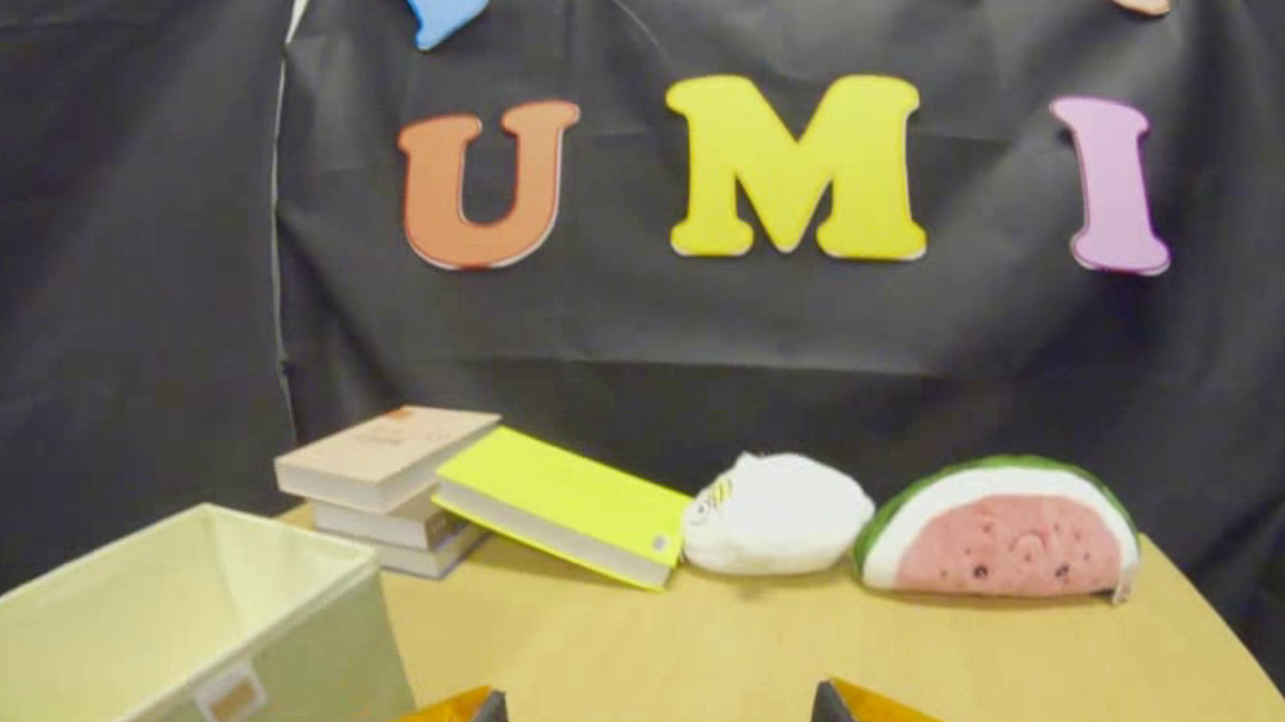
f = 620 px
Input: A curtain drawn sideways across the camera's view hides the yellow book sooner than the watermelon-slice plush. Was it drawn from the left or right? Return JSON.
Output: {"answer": "left"}
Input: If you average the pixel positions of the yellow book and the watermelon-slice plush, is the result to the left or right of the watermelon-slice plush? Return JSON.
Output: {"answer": "left"}
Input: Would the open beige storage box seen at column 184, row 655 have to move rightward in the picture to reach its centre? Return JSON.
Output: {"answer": "yes"}
